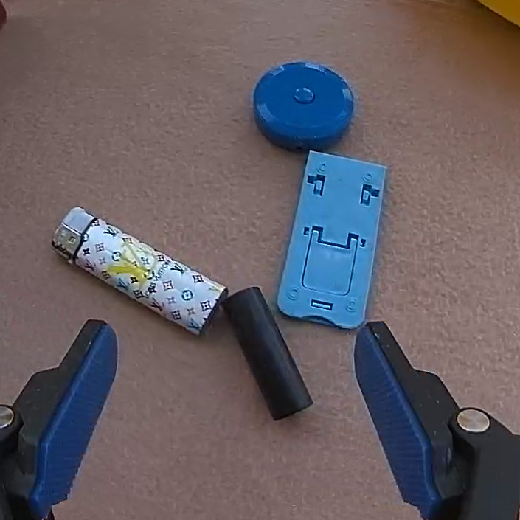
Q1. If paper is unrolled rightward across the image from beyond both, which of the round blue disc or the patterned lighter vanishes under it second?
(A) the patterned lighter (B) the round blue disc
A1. (B)

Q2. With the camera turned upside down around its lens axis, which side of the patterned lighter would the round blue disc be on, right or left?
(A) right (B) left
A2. (B)

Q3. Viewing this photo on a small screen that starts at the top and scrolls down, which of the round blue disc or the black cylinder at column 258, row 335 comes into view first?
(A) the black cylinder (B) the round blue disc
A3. (B)

